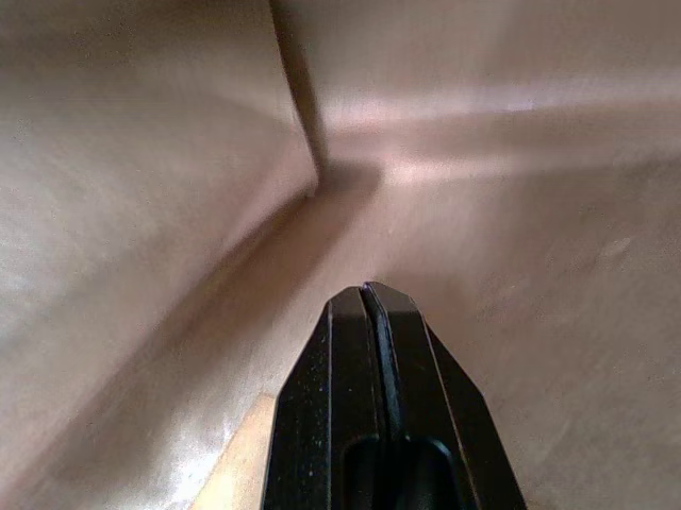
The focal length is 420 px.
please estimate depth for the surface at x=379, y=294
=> 3.3 in
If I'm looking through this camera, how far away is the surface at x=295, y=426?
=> 2.4 in
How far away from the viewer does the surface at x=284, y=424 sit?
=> 2.4 in
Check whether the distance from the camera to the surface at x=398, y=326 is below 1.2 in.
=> no
